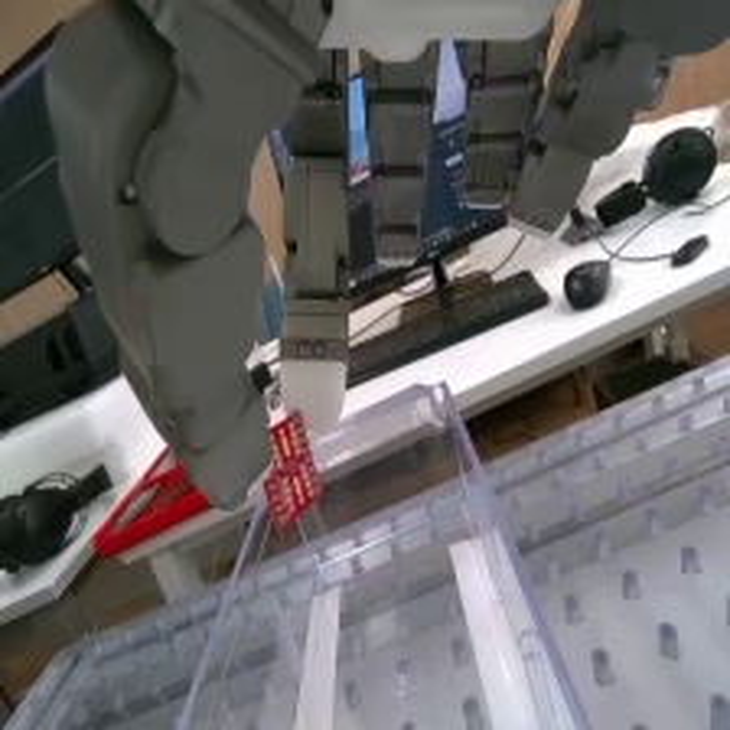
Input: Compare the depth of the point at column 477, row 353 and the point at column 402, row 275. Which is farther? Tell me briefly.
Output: That's the point at column 402, row 275.
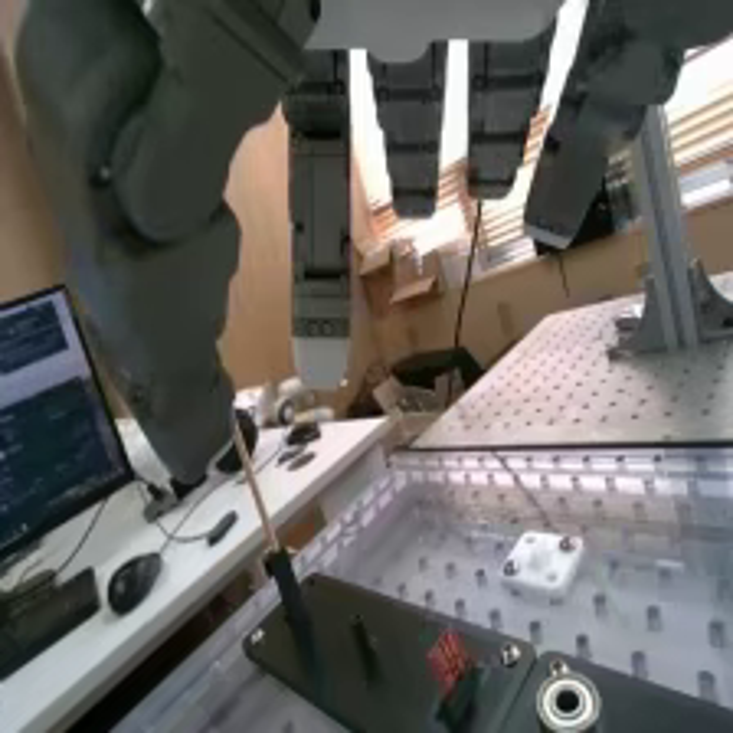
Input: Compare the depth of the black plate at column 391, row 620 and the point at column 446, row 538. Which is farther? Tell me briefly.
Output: That's the point at column 446, row 538.
